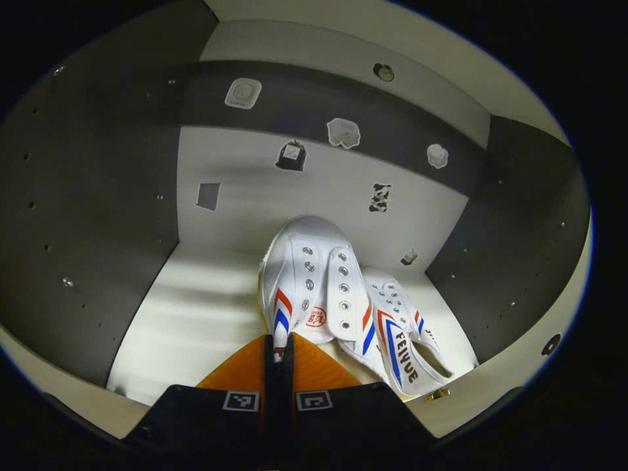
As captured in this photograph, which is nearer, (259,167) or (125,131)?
(125,131)

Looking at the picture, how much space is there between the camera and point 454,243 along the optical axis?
36.2cm

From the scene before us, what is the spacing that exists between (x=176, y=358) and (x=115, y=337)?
0.226 feet

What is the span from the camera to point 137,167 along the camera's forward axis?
0.436 ft

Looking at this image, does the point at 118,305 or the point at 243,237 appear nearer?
the point at 118,305

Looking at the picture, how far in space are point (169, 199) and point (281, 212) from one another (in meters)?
0.160

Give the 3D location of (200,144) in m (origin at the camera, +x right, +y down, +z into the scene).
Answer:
(-0.138, -0.135, 0.214)

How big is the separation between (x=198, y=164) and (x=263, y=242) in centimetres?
16.4

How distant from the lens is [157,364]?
117 millimetres

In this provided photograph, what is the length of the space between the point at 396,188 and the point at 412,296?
0.717 ft

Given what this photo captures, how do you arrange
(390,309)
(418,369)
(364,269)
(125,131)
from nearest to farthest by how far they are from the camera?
(125,131)
(418,369)
(390,309)
(364,269)

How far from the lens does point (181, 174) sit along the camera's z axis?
23.1 centimetres

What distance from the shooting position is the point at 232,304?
0.717 ft

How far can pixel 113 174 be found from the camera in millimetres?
100

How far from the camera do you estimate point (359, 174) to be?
27.9 centimetres

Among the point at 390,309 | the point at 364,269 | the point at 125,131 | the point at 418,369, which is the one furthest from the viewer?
the point at 364,269

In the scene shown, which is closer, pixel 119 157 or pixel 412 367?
pixel 119 157

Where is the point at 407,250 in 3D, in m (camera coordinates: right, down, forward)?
(0.188, 0.033, 0.386)

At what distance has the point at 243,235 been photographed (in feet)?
0.996

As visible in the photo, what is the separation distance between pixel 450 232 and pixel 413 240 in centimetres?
10.3

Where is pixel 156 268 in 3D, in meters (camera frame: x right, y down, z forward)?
(-0.199, 0.049, 0.209)

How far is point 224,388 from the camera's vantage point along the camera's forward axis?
61 millimetres

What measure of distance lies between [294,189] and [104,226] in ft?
0.754
